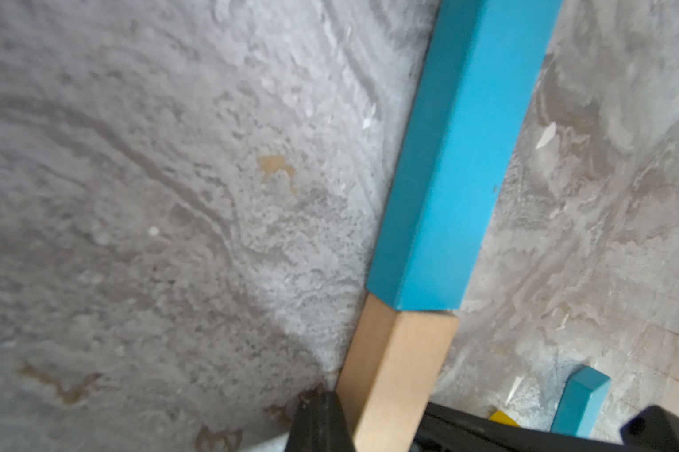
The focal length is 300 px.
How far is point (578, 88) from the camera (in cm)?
11.8
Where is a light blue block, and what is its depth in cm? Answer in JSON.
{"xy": [501, 4], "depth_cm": 6.8}
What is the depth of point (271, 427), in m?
0.091
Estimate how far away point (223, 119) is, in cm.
6.1
